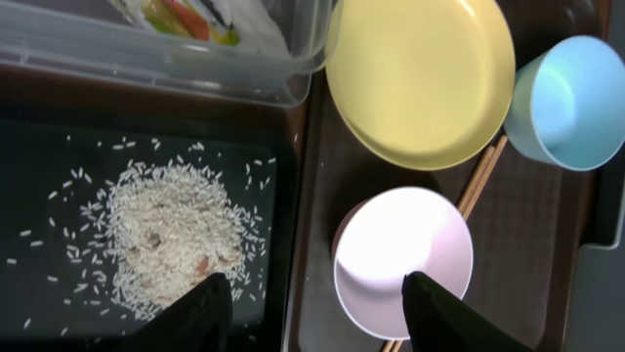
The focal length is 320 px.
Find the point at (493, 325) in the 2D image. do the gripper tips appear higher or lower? In the 2D image, the gripper tips appear higher than the point at (493, 325).
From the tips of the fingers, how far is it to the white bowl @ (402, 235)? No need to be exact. Measured at the fingertips, my distance to the white bowl @ (402, 235) is 214 millimetres.
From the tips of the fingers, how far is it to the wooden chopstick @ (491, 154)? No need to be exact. Measured at the fingertips, my distance to the wooden chopstick @ (491, 154) is 280 millimetres.
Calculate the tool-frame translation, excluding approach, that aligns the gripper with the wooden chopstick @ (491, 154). The alignment correction needed for the wooden chopstick @ (491, 154) in the gripper frame is 173 millimetres right and 44 millimetres down.
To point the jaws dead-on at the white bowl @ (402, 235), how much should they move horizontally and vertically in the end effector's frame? To center the white bowl @ (402, 235) on the tool axis, the gripper moves 81 millimetres right and 105 millimetres down.
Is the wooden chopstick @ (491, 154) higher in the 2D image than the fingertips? Yes.
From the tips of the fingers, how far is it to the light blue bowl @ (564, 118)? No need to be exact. Measured at the fingertips, my distance to the light blue bowl @ (564, 118) is 361 millimetres.
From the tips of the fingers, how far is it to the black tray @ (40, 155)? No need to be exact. Measured at the fingertips, my distance to the black tray is 240 millimetres.
